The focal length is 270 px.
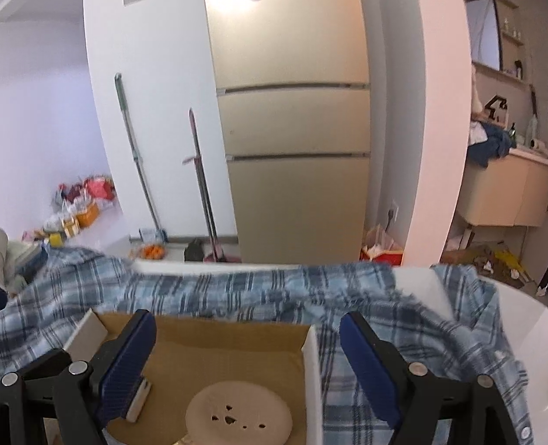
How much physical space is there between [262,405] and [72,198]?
9.571 feet

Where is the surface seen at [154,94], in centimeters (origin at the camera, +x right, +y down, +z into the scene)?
(-65.1, -74.0, 128.3)

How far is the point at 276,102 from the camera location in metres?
0.84

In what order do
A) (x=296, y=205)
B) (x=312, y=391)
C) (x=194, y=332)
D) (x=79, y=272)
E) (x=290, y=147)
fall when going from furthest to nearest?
(x=296, y=205), (x=290, y=147), (x=79, y=272), (x=194, y=332), (x=312, y=391)

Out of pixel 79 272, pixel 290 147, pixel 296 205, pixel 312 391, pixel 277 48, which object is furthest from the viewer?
pixel 296 205

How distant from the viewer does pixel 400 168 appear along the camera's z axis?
1.20 meters

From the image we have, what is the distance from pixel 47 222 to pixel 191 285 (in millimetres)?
2677

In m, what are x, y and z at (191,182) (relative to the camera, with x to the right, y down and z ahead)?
(-0.489, -0.243, 1.548)

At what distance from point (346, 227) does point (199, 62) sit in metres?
1.10

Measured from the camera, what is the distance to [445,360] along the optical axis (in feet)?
0.61

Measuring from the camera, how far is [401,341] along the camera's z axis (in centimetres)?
23.1

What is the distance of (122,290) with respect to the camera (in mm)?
319

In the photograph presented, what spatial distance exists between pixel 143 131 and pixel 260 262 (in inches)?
41.03

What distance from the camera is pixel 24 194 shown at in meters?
1.76

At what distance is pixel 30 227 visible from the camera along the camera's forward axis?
6.079 ft

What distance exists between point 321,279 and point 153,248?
1.59 m

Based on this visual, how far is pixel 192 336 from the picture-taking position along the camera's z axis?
9.52 inches

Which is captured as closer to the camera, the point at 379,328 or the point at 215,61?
the point at 379,328

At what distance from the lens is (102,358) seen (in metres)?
0.07

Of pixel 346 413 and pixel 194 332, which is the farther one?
pixel 194 332

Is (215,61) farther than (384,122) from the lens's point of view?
No

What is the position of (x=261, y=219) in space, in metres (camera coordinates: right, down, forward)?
(-0.051, -0.010, 1.061)

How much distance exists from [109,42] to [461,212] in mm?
2158
